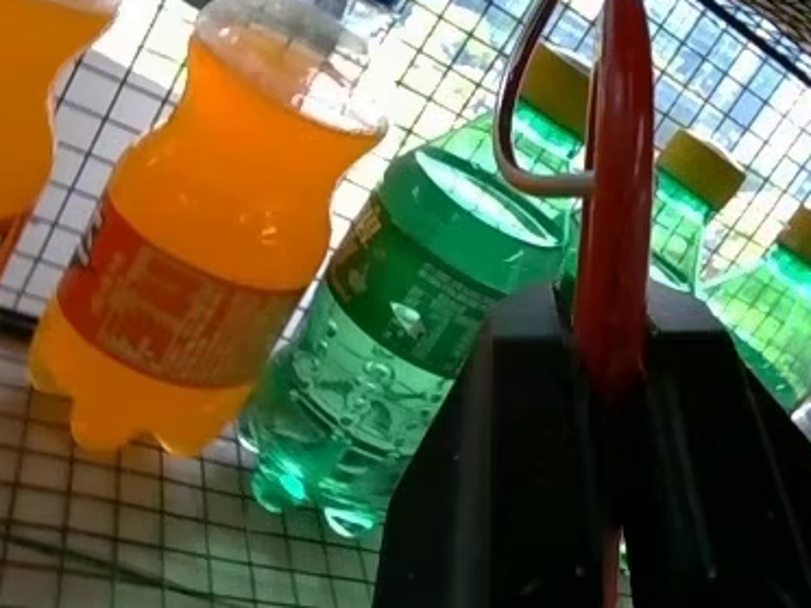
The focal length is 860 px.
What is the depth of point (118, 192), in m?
0.225
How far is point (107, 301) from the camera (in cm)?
22.3
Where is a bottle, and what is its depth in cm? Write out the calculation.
Location: (197, 258)
Endpoints: (138, 141), (327, 236)
Apparent size = sqrt((327 - 138)^2 + (236 - 141)^2) = 212 px
Physical size: about 5.6 cm
Distance from the camera = focal length * physical size / apparent size = 860 * 5.6 / 212 = 22.7 cm
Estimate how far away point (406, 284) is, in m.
0.234
